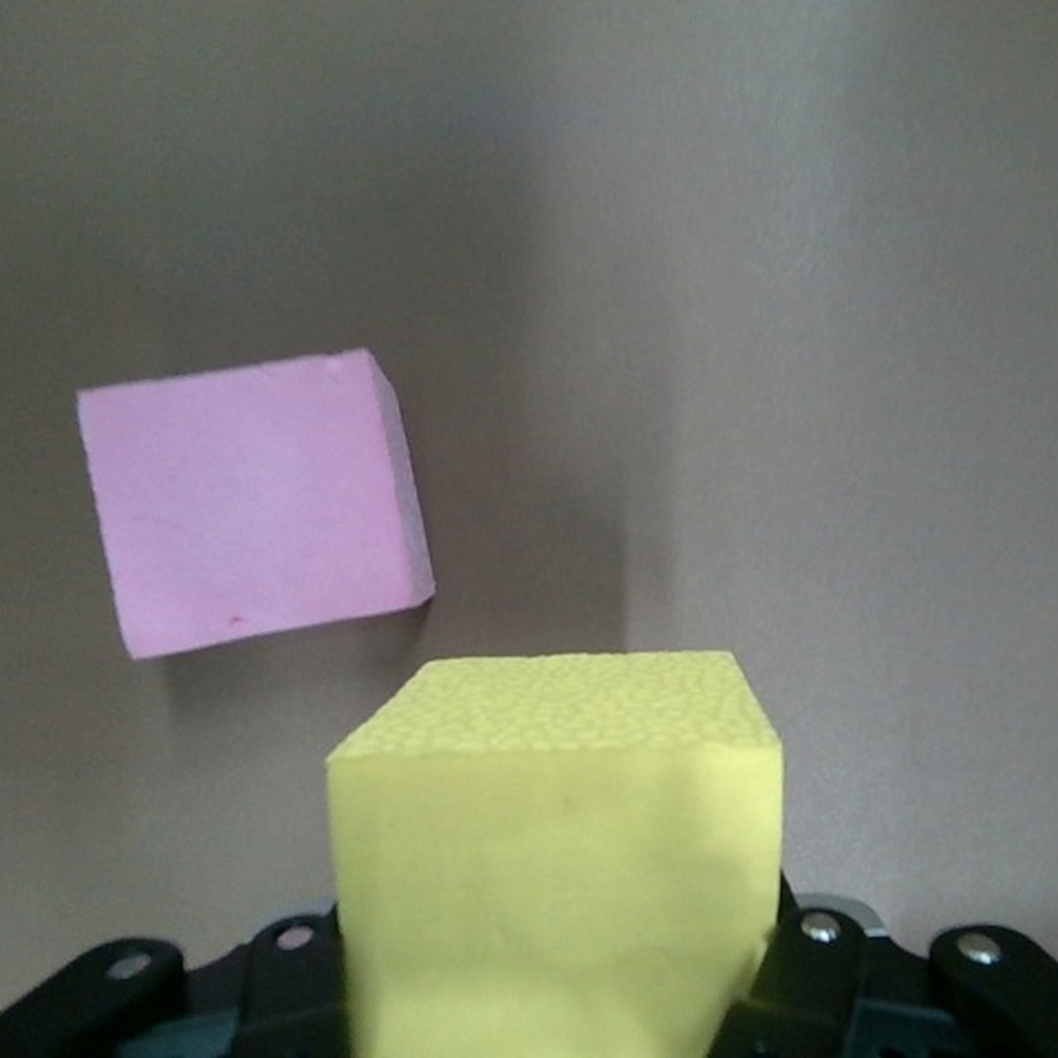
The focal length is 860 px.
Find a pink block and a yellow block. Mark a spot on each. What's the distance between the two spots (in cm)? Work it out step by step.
Pink block: at (252, 503), depth ~ 19.0 cm
Yellow block: at (560, 849), depth ~ 11.0 cm
Gap across the image ~ 9.0 cm
Depth gap = 19.0 - 11.0 = 8.0 cm
Distance = sqrt(gap across the image**2 + depth gap**2) = sqrt(9.0**2 + 8.0**2) = 12.0 cm
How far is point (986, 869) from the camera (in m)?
0.256
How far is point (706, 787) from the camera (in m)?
0.109
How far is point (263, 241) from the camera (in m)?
0.248
